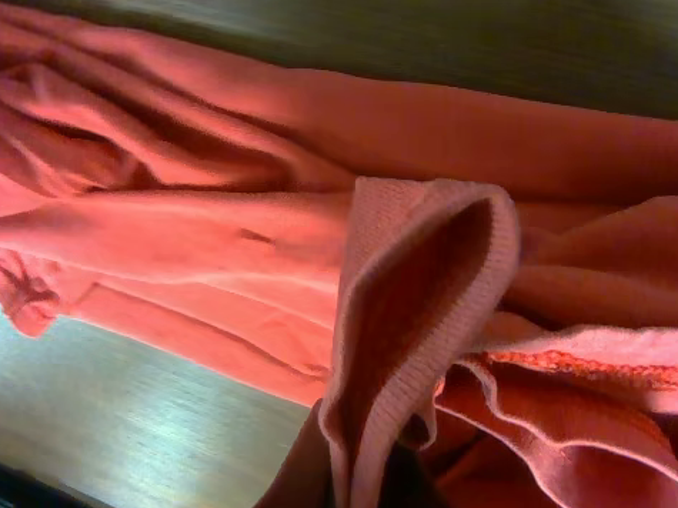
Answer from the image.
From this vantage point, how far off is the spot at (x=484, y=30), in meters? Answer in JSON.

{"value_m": 0.132}

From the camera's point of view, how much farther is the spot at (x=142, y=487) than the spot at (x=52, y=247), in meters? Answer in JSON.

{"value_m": 0.132}

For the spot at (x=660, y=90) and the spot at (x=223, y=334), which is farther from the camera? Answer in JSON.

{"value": "spot at (x=223, y=334)"}

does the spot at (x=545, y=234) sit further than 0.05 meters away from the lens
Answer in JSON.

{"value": true}

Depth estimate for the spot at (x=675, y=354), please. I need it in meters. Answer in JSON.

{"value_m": 0.114}

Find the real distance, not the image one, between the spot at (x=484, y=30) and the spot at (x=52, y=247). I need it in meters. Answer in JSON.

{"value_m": 0.194}

